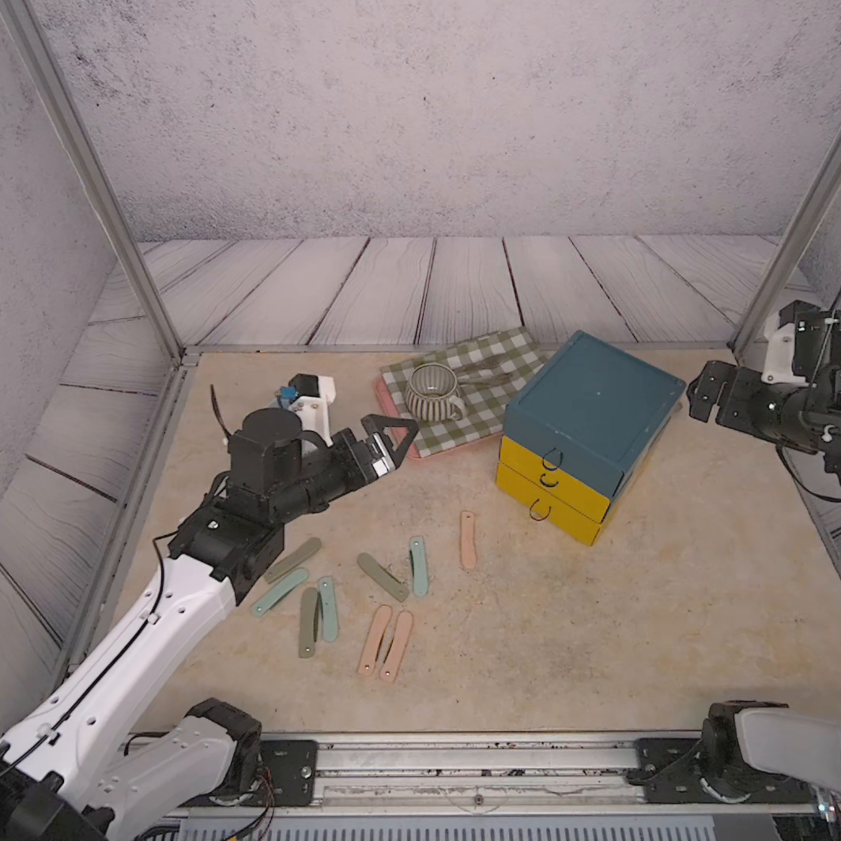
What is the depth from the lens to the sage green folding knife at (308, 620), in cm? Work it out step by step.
Real size ≈ 10.0 cm
Edge pixels: (305, 656), (311, 584)
Size in the image = √((311 - 305)² + (656 - 584)²) = 72 px
Focal length ≈ 600 px
Distance from the camera = focal length × real size / size in the image = 600 × 10.0 / 72 = 83.3 cm
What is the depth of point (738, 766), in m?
0.643
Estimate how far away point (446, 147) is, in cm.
95.8
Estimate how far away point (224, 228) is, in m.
1.062
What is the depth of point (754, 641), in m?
0.853
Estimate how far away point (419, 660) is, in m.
0.840
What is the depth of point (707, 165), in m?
0.975
